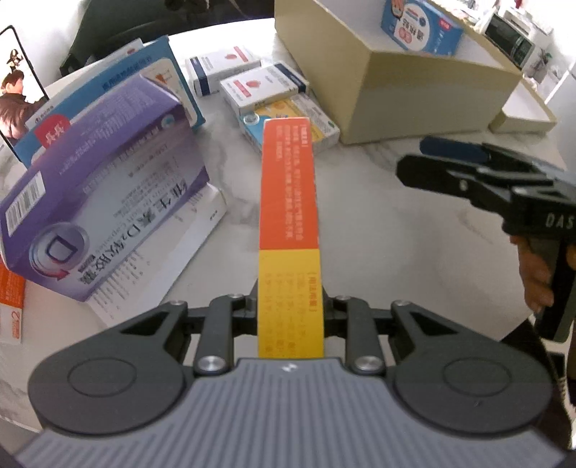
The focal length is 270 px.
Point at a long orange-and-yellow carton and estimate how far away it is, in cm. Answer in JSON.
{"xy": [288, 201], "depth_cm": 11.4}
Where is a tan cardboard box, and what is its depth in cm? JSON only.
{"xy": [413, 94], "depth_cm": 19.2}
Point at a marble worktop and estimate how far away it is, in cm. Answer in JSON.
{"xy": [378, 215], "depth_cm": 23.0}
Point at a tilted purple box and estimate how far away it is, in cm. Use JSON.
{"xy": [107, 201], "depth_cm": 11.9}
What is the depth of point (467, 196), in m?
0.103
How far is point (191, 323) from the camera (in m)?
0.092
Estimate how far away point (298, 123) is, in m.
0.132
